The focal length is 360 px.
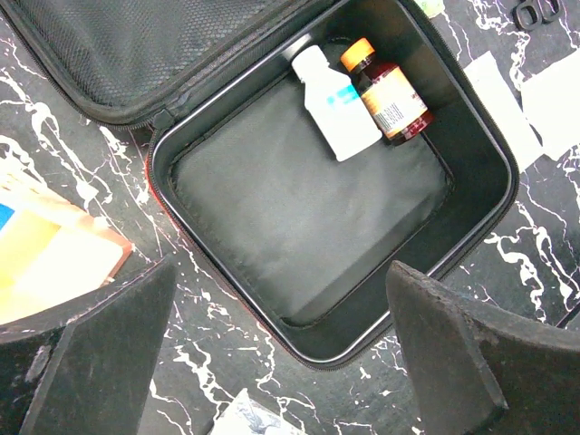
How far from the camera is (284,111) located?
342 mm

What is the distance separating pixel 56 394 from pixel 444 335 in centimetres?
9.2

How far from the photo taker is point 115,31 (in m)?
0.246

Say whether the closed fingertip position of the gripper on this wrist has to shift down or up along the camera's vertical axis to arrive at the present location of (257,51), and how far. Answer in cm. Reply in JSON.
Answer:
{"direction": "up", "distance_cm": 14.2}

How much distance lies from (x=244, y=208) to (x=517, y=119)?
0.322 m

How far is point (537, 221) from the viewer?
41.0cm

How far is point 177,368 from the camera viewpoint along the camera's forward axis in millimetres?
334

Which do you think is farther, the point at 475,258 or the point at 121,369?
the point at 475,258

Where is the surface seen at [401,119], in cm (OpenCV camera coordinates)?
(10.8, -9.1, 32.1)

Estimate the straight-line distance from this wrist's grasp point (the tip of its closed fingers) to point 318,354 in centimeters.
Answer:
16.3

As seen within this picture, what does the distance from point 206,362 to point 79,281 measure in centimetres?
13.7

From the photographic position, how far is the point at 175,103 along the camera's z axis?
0.241 meters

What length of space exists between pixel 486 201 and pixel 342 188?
132mm

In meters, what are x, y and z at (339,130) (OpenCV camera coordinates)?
(0.050, -0.079, 0.315)

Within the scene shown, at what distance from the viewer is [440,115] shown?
1.088 feet

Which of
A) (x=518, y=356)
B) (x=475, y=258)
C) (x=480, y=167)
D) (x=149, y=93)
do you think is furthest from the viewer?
(x=475, y=258)

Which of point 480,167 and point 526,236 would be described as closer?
point 480,167

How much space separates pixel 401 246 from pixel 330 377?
15.3cm

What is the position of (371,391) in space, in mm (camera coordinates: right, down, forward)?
(93, 182, 374)

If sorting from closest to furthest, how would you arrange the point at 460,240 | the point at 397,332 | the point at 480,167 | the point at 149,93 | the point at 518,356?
the point at 518,356 < the point at 397,332 < the point at 149,93 < the point at 460,240 < the point at 480,167

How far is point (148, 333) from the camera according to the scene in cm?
12.0

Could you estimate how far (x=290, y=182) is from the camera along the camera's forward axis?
34.5 centimetres

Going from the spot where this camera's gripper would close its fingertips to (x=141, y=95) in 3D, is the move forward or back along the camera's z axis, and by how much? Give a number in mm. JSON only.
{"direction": "forward", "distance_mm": 86}

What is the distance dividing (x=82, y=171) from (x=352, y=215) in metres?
0.255

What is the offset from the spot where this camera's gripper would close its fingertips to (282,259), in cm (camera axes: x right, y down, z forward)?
(0.1, 2.0, 19.6)

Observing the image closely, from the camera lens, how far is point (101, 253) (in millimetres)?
315

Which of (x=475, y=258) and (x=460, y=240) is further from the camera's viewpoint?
(x=475, y=258)
